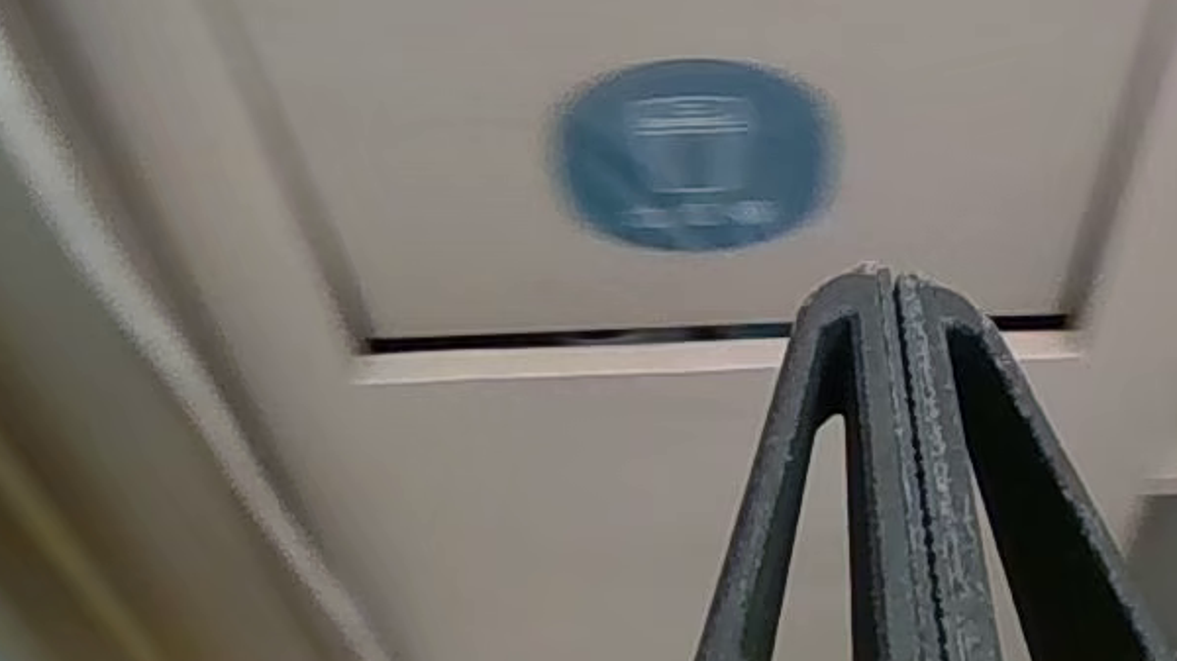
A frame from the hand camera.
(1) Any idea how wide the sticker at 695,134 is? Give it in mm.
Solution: approximately 98 millimeters
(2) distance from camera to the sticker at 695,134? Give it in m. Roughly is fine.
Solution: approximately 0.45 meters
